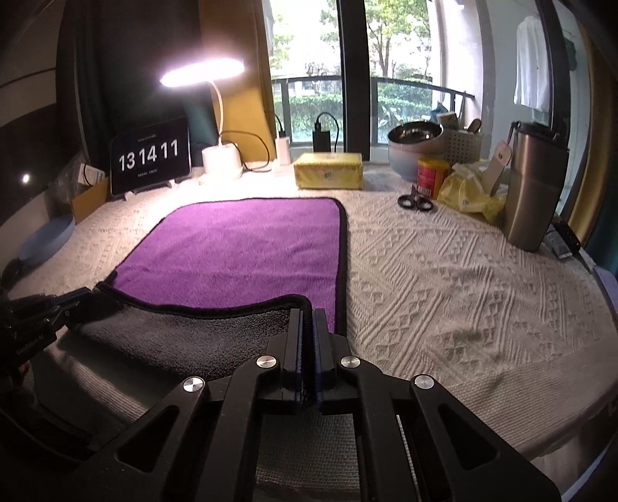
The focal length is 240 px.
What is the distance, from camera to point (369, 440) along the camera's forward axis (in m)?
0.044

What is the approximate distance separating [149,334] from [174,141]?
55.1cm

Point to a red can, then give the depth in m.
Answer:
(431, 177), 0.344 m

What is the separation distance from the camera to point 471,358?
0.133 m

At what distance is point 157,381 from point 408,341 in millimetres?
187

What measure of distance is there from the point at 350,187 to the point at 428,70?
246.0 cm

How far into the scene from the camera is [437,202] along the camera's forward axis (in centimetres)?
34.9

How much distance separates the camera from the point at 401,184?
0.424 m

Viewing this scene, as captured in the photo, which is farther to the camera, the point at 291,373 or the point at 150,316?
the point at 150,316

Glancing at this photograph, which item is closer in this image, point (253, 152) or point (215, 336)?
point (215, 336)

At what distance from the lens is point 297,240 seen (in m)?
0.275

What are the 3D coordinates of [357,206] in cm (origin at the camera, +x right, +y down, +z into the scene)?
(7.9, -7.1, 35.3)

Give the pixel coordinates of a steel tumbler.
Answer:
[535,185]

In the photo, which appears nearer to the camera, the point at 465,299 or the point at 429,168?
the point at 465,299

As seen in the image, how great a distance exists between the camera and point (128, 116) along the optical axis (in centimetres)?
47.2

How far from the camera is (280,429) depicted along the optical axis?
0.369 feet

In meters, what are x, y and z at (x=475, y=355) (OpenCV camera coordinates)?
(0.128, 0.078, 0.134)

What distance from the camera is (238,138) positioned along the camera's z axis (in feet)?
1.693

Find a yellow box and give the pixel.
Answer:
(328,170)

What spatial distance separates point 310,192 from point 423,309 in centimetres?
29.1

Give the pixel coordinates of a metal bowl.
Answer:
(415, 135)
